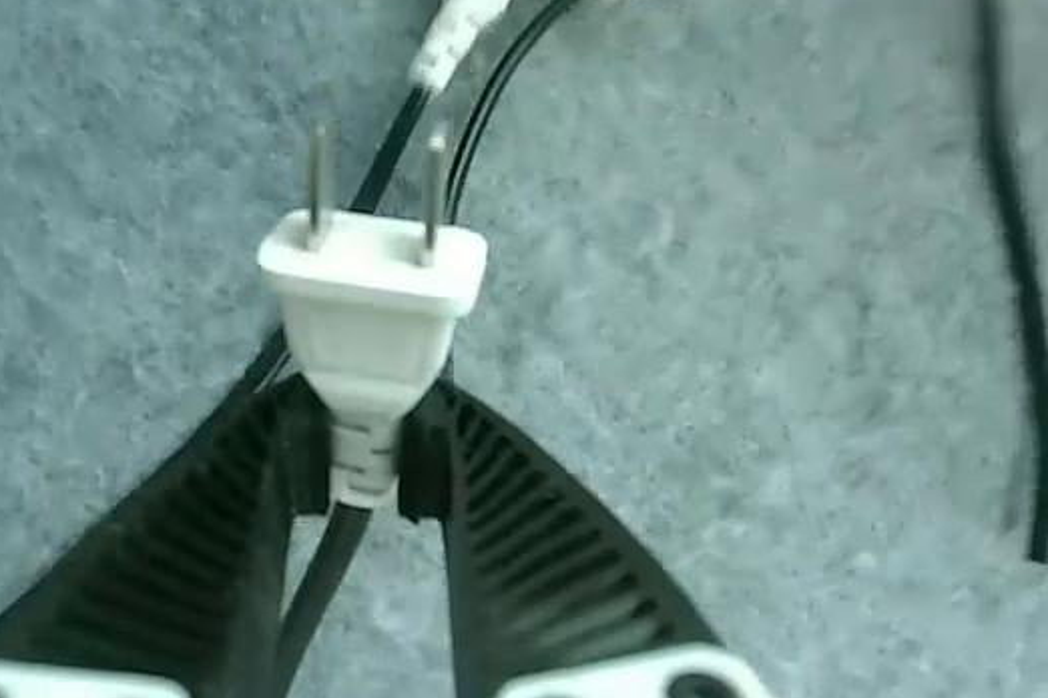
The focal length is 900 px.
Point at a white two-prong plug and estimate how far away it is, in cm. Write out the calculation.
Pixel: (376, 291)
Endpoints: (260, 264), (450, 344)
Span in pixels = sqrt((450 - 260)^2 + (344 - 264)^2) = 206 px
Real span: about 2.3 cm
Distance from the camera = focal length * real span / span in pixels = 900 * 2.3 / 206 = 10.0 cm
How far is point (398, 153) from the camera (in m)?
0.167
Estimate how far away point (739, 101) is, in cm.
19.2
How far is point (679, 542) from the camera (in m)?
0.184
